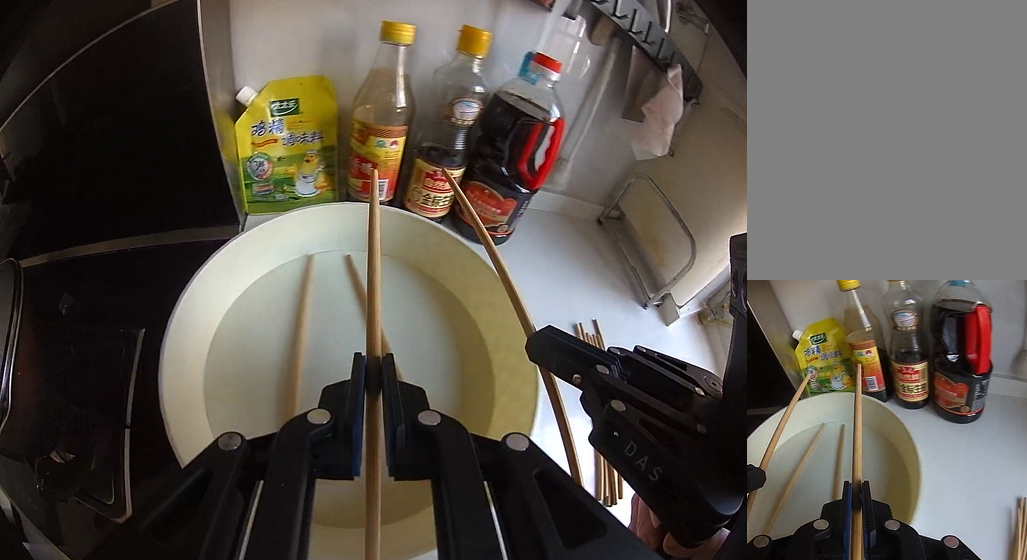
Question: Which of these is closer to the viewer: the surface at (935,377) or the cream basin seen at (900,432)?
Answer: Of the surface at (935,377) and the cream basin seen at (900,432), the lower depth value goes to the cream basin seen at (900,432).

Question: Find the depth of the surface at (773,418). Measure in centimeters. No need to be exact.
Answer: Relative to the camera, the surface at (773,418) sits at a depth of 28 cm.

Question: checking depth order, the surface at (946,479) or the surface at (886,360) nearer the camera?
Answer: Of the two, the surface at (946,479) and the surface at (886,360), the one nearest the camera is the surface at (946,479).

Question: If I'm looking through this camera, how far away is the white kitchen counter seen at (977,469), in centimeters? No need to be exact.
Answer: From the viewpoint of this photo, the white kitchen counter seen at (977,469) is 25 cm away.

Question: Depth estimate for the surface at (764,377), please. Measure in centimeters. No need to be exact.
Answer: Measured from the camera, the surface at (764,377) is 35 cm away.

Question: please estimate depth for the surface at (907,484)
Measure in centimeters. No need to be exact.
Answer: The distance from the camera to the surface at (907,484) is 23 cm.

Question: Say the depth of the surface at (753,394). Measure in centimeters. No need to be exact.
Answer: The camera sees the surface at (753,394) at a depth of 40 cm.

